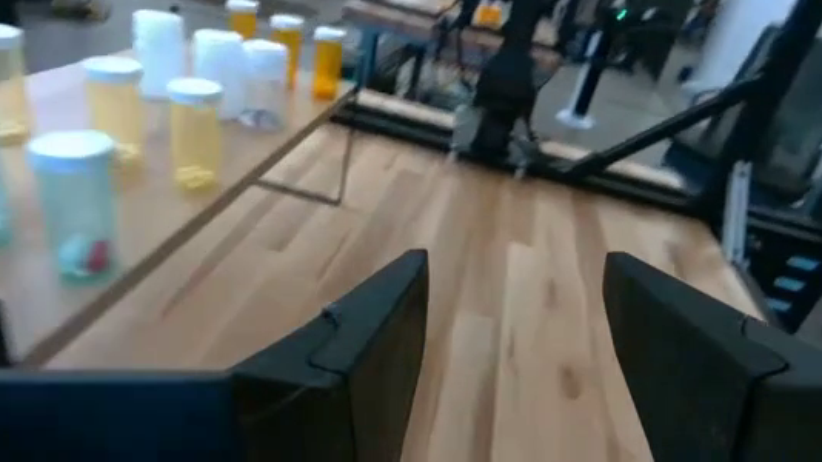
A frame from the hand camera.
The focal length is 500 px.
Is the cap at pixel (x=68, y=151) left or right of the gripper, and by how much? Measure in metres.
Left by 0.182 m
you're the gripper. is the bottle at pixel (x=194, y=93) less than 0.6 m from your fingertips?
Yes
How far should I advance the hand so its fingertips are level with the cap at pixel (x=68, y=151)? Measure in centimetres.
10.1 cm
